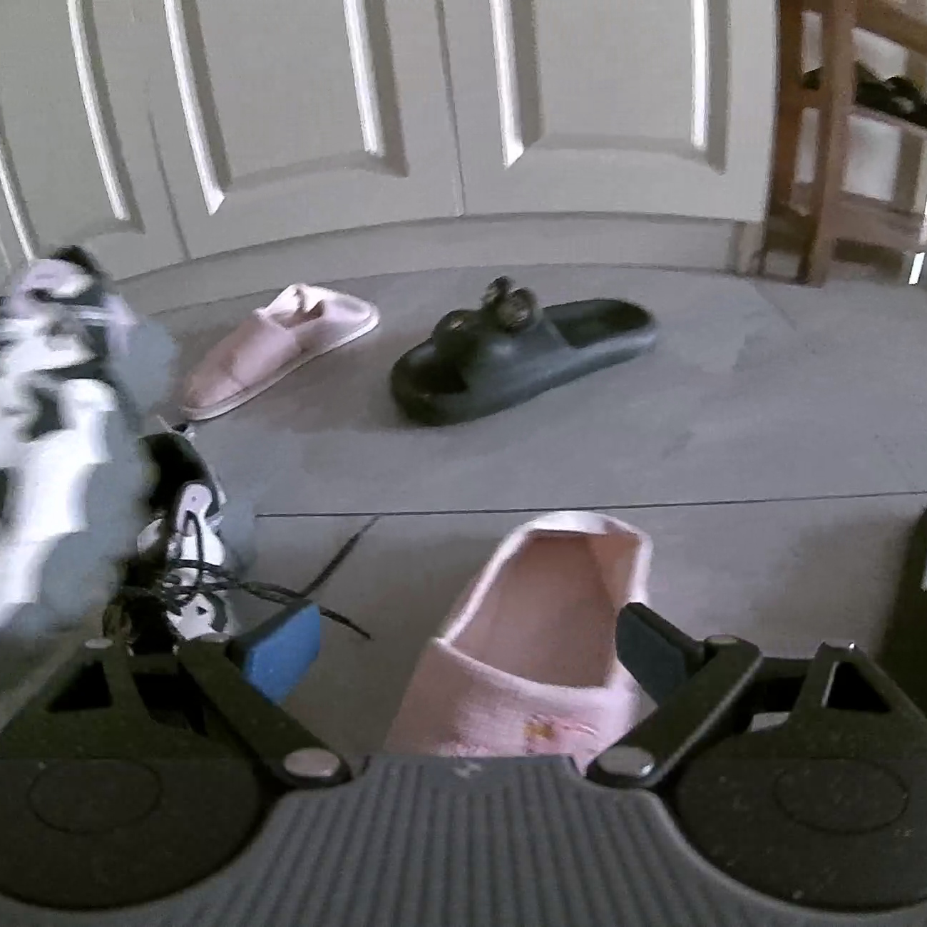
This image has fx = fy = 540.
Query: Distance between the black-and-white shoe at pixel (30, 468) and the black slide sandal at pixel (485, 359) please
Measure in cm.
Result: about 33.3 centimeters
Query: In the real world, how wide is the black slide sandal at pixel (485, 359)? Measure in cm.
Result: about 10.2 centimeters
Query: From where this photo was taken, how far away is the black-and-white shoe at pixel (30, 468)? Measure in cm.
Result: about 12.4 centimeters
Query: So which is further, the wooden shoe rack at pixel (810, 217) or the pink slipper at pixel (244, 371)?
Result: the wooden shoe rack
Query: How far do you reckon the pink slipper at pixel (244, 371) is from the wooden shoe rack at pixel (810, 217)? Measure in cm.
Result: about 72.9 centimeters
